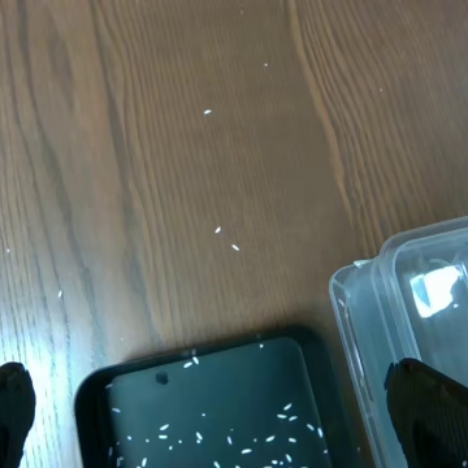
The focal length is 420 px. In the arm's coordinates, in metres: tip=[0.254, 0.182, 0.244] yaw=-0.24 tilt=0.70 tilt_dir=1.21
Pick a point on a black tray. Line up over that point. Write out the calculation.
Black tray: at (211, 394)
Going straight down, the gripper lands at: (173, 351)
Gap right in the image ≈ 0.030 m
Gap up in the image ≈ -0.033 m
Image right, in the arm's axes = (cos(yaw), sin(yaw)) = (cos(-0.24), sin(-0.24)) = (0.971, -0.238)
Image up, in the arm's axes = (-sin(yaw), cos(yaw)) = (0.238, 0.971)
Move = gap right × image right + gap up × image up = 0.030 × (0.971, -0.238) + (-0.033) × (0.238, 0.971) = (0.021, -0.039) m
New position = tip + move = (0.254, 0.182) + (0.021, -0.039) = (0.275, 0.143) m
Distance to move = √(0.021² + (-0.039)²) = 0.044 m
Lined up before moving (within 0.02 m)? 0.044 ≥ 0.02, so no
